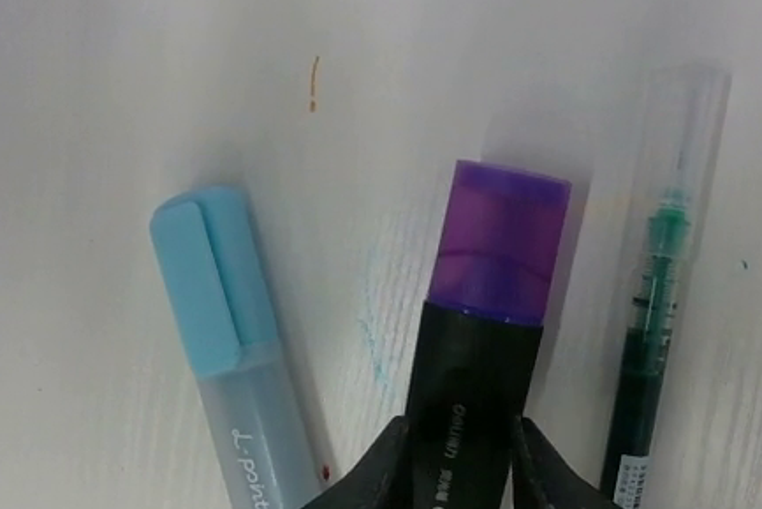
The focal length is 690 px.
1. distance from fingertips to the purple cap at (502, 228)? [cm] Round it.
~5 cm
2. Still short of the stubby black marker at (491, 284) after the jaws advance 1 cm straight ahead? Return a boolean.
true
